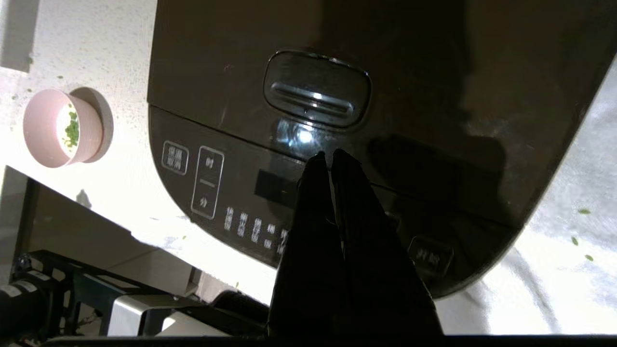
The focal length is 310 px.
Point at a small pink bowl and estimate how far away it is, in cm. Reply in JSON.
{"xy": [44, 107], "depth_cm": 48.5}
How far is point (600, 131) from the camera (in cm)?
28.3
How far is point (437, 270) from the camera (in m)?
0.165
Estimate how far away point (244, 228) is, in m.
0.200
